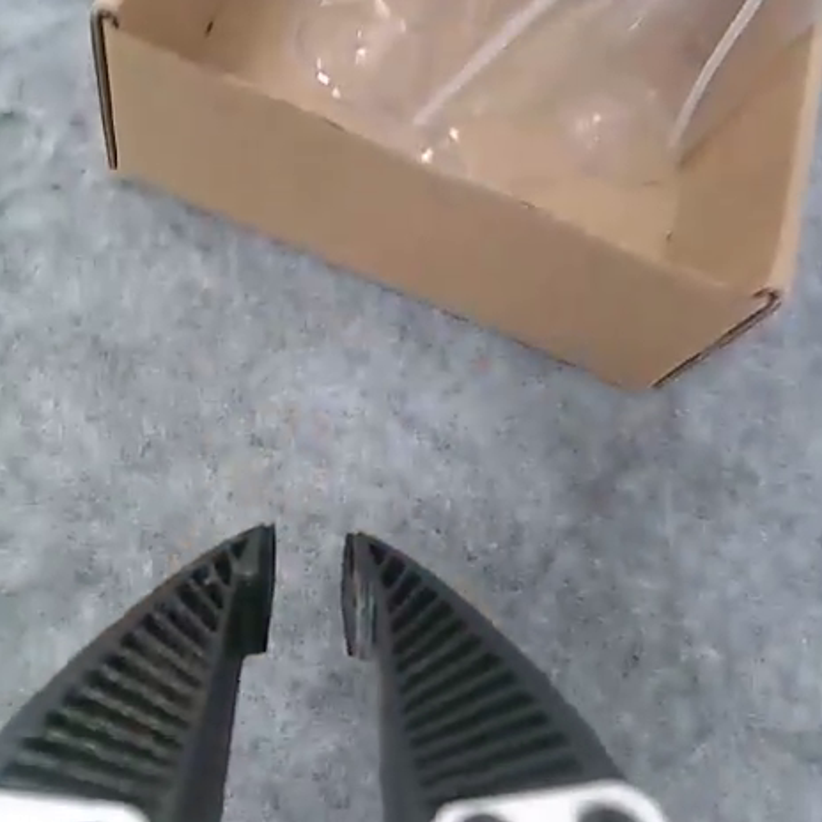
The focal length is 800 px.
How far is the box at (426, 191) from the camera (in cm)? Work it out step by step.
True size ≈ 15.9 cm
Edges: (143, 181), (800, 206)
Size in pixels = √((800 − 143)² + (206 − 181)²) = 657 px
Depth = focal length × true size ÷ size in pixels = 800 × 15.9 ÷ 657 = 19.4 cm
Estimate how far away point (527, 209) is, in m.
0.172
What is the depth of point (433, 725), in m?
0.092
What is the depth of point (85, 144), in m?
0.218
